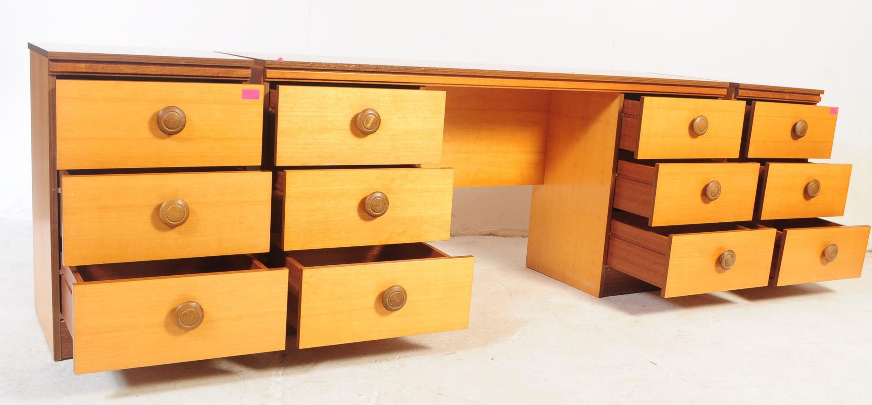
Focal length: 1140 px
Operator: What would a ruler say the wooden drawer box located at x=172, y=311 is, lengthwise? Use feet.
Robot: 1.3
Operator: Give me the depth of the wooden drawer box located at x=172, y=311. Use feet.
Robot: 6.9
